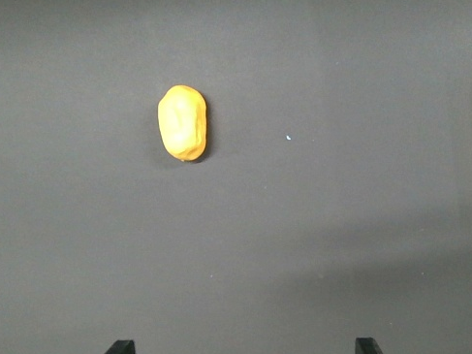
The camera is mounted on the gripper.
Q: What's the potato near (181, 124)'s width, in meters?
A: I'd say 0.060 m.
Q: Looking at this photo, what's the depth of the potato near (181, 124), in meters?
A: Estimated at 0.462 m.
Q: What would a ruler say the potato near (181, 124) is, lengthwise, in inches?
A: I'd guess 3.6 in.
